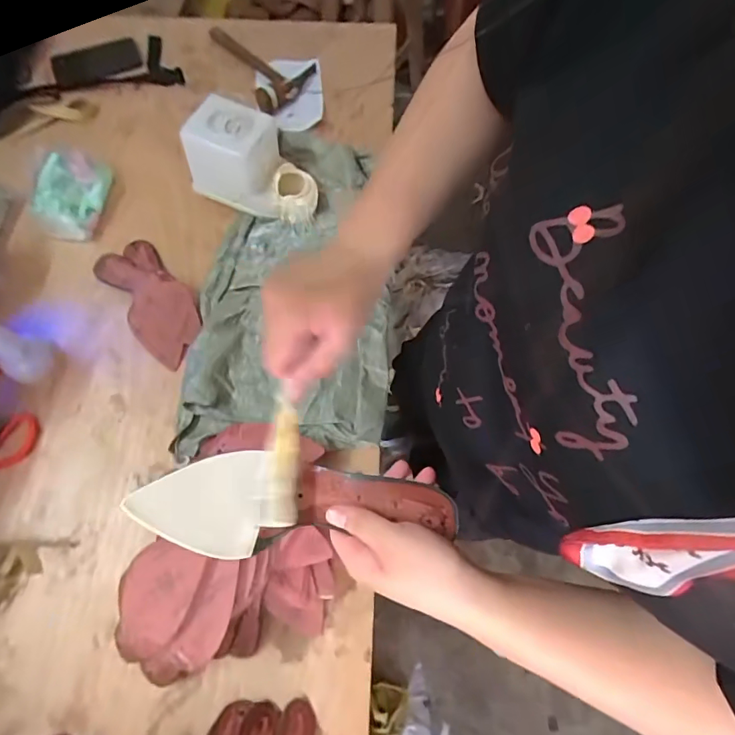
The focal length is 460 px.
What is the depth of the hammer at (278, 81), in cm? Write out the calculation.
Opposite edges: (209, 33), (315, 73)
True span across the line of sight: about 20.4 cm
Span in the image = sqrt((315 - 209)^2 + (73 - 33)^2) = 113 px
Distance = focal length * true span / span in the image = 460 * 20.4 / 113 = 83.0 cm
